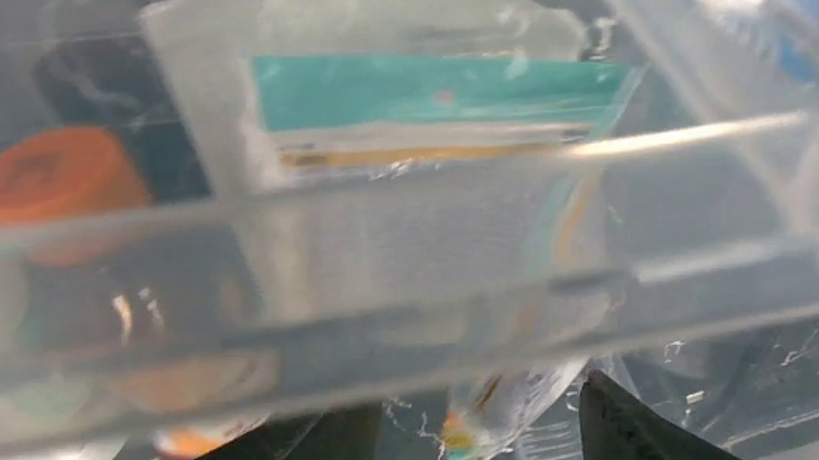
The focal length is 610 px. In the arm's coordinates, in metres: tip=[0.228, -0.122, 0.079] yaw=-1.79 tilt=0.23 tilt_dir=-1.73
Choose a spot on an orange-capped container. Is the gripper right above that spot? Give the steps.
Orange-capped container: at (67, 176)
Spot straight below the gripper: (434, 213)
Gap right in the image: about -0.077 m
Gap up in the image: about 0.048 m
Image right, in the arm's axes = (cos(yaw), sin(yaw)) = (cos(-1.79), sin(-1.79)) = (-0.217, -0.976)
Image up, in the arm's axes = (-sin(yaw), cos(yaw)) = (0.976, -0.217)
Move = gap right * image right + gap up * image up = -0.077 * (-0.217, -0.976) + 0.048 * (0.976, -0.217) = (0.064, 0.065) m
New position = tip + move = (0.228, -0.122) + (0.064, 0.065) = (0.292, -0.057) m
Distance to move = sqrt(0.064^2 + 0.065^2) = 0.091 m
Lined up (within 0.02 m)? 0.091 >= 0.02, so no
